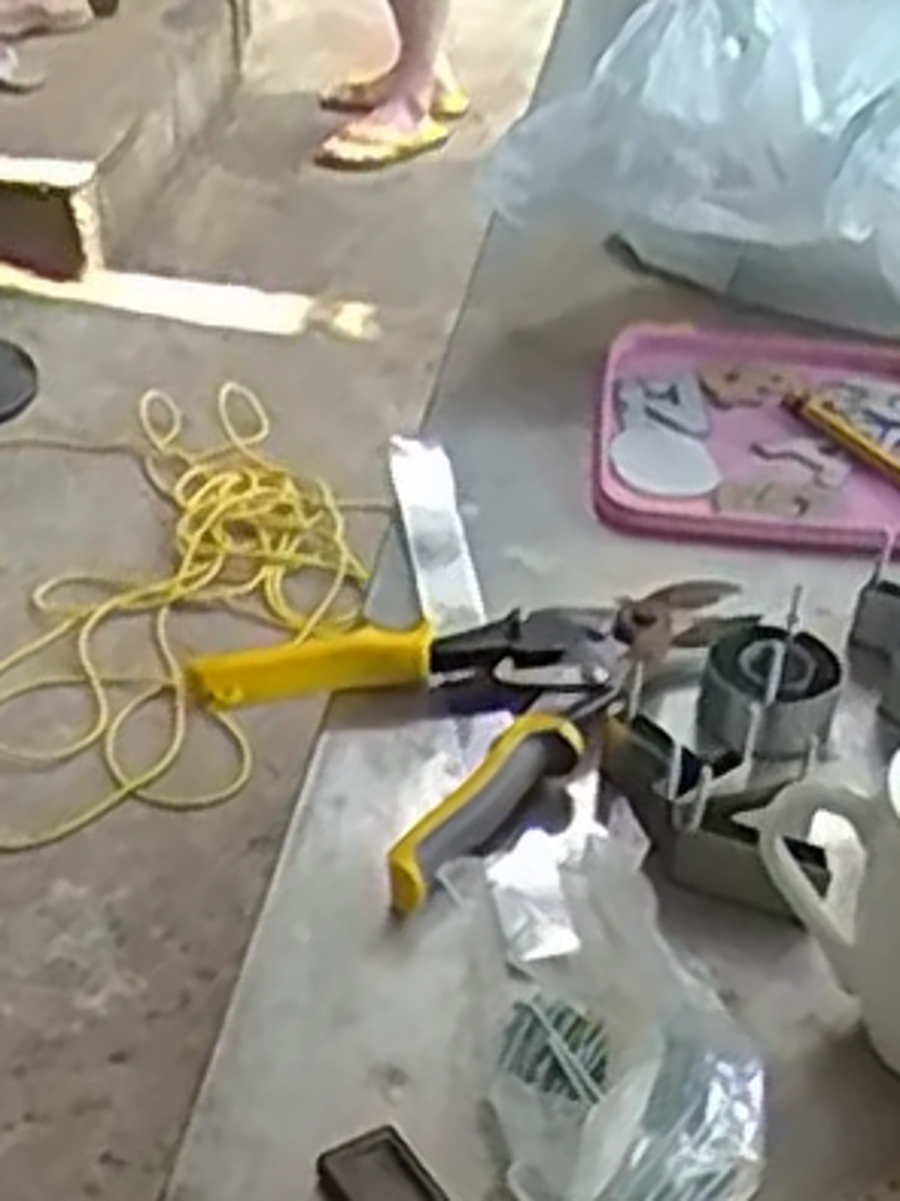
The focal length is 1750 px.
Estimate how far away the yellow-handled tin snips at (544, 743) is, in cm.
71.4
